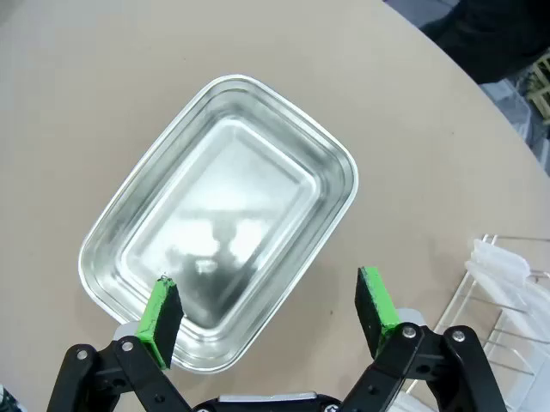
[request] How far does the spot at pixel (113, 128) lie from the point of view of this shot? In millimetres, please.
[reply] 237 millimetres
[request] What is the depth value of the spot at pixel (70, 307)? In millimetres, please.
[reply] 220 millimetres
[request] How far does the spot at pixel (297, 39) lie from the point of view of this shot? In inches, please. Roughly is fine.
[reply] 11 inches
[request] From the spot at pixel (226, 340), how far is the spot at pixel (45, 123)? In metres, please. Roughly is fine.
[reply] 0.25 metres
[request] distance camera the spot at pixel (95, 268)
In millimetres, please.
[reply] 216 millimetres
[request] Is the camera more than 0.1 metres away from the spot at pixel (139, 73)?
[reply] yes
